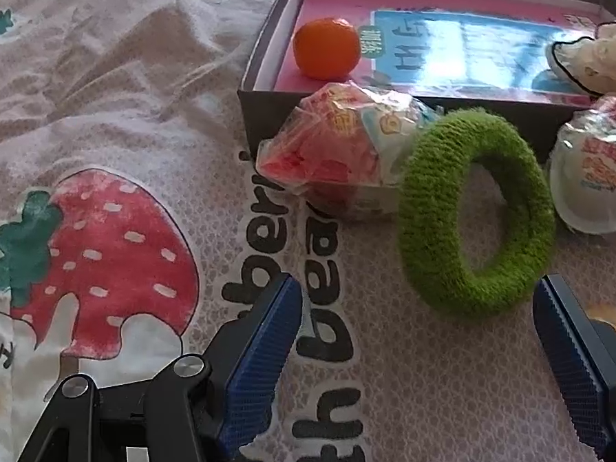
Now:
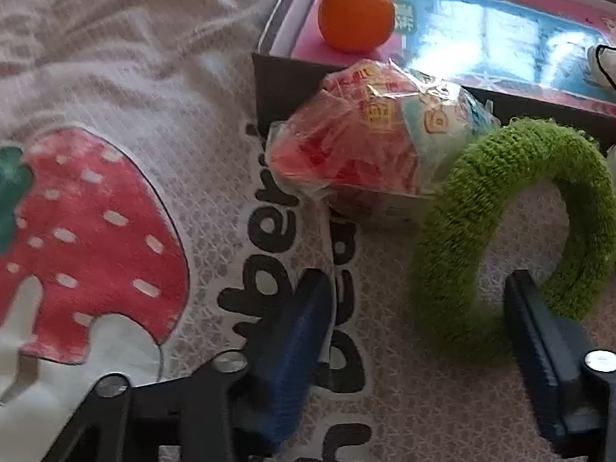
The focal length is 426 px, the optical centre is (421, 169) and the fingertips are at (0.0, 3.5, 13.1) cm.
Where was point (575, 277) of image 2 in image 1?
[524, 244]
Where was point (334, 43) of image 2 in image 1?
[309, 73]
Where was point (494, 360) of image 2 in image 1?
[469, 329]
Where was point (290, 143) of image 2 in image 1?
[274, 152]
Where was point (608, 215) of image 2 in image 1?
[540, 182]
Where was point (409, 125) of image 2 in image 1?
[368, 129]
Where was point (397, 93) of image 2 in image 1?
[356, 105]
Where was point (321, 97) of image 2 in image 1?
[296, 113]
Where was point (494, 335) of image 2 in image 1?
[465, 307]
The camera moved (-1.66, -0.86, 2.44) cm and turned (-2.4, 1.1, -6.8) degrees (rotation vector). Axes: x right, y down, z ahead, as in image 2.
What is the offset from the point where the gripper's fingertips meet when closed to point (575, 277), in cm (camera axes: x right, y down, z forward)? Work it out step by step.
Same point in image 1: (524, 244)
Lens distortion: too large to triangulate
Depth ~ 12.4 cm
Right of the camera ~ 4.8 cm
Down from the camera ~ 3.4 cm
Offset = (right, down, depth) - fingertips = (4.8, 3.4, 12.4) - (0.0, 3.5, 13.1) = (4.8, -0.1, -0.7) cm
Between the fingers? maybe
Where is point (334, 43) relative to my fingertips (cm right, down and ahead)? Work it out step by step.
Same point in image 1: (309, 73)
Lens distortion: small
Without the rotation = (309, 73) rotated by (2.4, -1.1, 6.8) degrees = (312, 40)
Shift in x = 312 - 334 = -22 px
Pixels from centre = 312 - 421 = -109 px
Depth = (focal length * move right - pixels from centre * move ahead) / shift = (426 * (-1.66) - (-109) * 2.44) / (-22) = (-707.16 - (-265.96)) / (-22) = -441.2 / (-22) = 20.1 cm
Right of the camera ~ -4.3 cm
Down from the camera ~ -6.2 cm
Offset = (right, down, depth) - fingertips = (-4.3, -6.2, 20.1) - (0.0, 3.5, 13.1) = (-4.3, -9.7, 7.0) cm
Between the fingers? no
